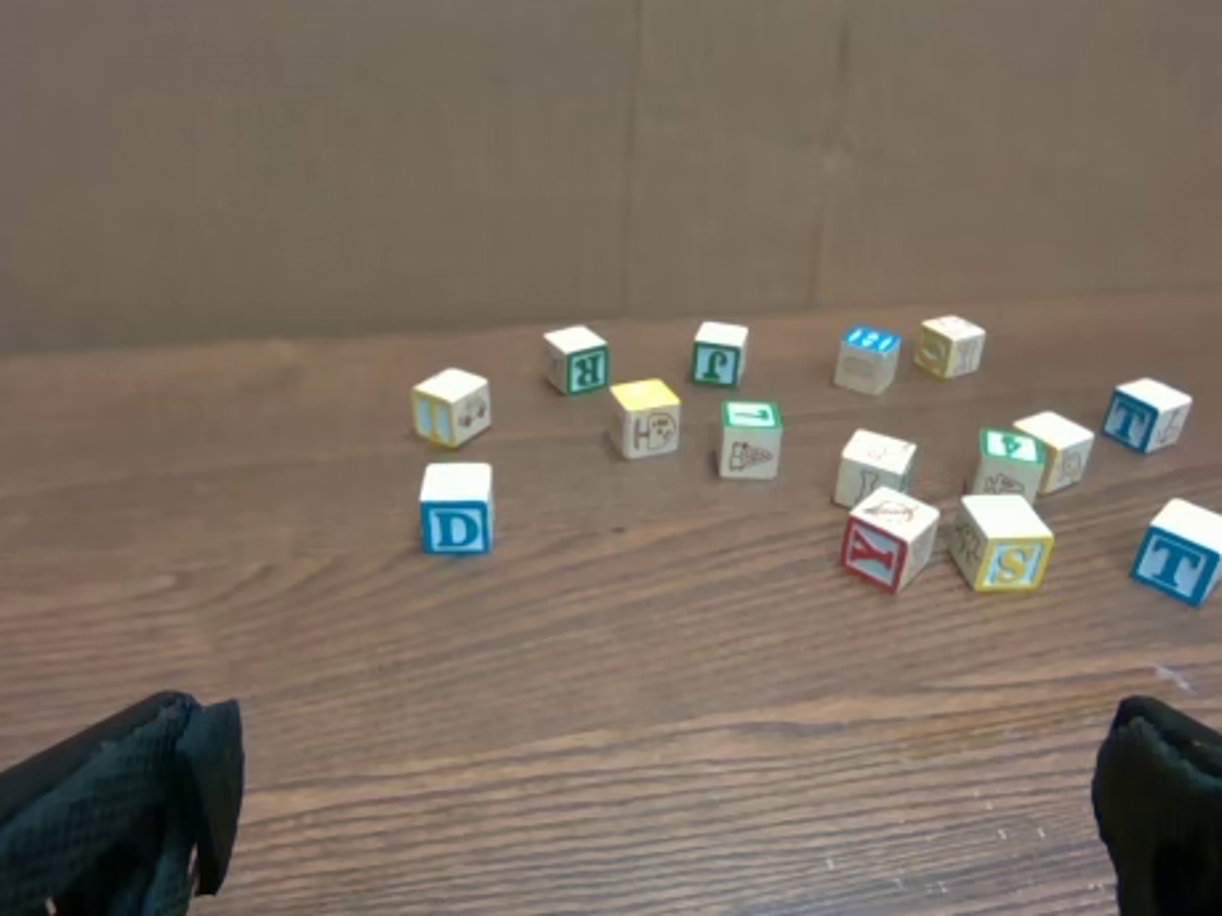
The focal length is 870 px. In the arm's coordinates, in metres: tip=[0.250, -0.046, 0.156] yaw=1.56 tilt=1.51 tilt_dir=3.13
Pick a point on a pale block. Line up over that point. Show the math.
Pale block: pixel (890, 525)
Where the gripper would land: below the picture
Error right in the picture ≈ 0.113 m
Error up in the picture ≈ 0.237 m
Picture right, in the arm's axes = (cos(yaw), sin(yaw)) = (cos(1.56), sin(1.56)) = (0.011, 1.000)
Picture up, in the arm's axes = (-sin(yaw), cos(yaw)) = (-1.000, 0.011)
Move = error right * picture right + error up * picture up = 0.113 * (0.011, 1.000) + 0.237 * (-1.000, 0.011) = (-0.236, 0.116) m
New position = tip + move = (0.250, -0.046) + (-0.236, 0.116) = (0.014, 0.070) m
Distance to move = sqrt((-0.236)^2 + 0.116^2) = 0.263 m
Lined up to begin with (within 0.02 m)? 0.263 >= 0.02, so no
